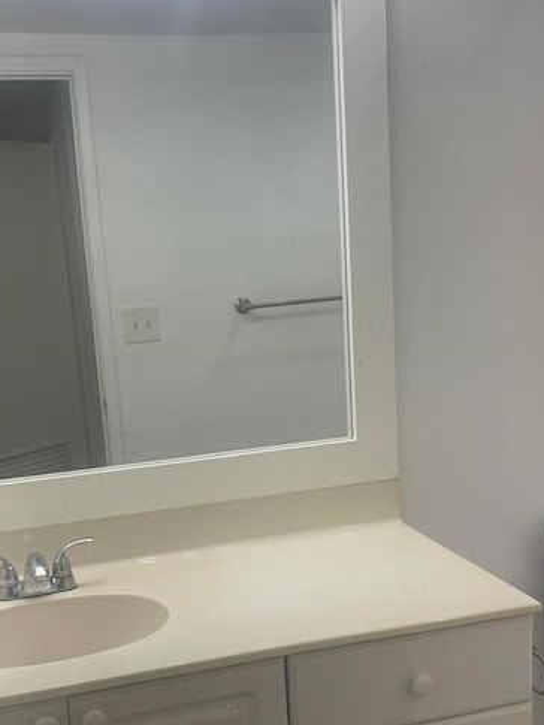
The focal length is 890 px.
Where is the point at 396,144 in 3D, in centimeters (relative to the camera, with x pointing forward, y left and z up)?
(184, -25, 43)

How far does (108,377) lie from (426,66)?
88 cm

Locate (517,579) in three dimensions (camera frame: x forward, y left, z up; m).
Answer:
(2.03, -0.56, -0.50)

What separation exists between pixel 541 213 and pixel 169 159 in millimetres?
796

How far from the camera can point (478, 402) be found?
1942mm

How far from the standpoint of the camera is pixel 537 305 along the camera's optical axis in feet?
6.46

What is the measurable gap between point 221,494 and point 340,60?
87 centimetres

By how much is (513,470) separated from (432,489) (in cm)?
20

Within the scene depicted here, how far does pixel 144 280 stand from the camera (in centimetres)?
176

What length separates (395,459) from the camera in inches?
73.6

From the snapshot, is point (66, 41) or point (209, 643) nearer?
point (209, 643)

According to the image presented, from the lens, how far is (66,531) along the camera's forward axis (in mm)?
1665

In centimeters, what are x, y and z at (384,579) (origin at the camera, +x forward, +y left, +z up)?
(154, -20, -38)

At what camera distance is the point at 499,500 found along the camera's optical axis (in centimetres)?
199

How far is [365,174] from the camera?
1.80 meters

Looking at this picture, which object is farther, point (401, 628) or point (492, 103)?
point (492, 103)

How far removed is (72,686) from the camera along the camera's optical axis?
1196 mm

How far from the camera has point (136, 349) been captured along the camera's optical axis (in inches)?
69.2

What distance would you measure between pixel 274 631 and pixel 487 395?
84cm

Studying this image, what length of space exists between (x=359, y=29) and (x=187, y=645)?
3.91ft
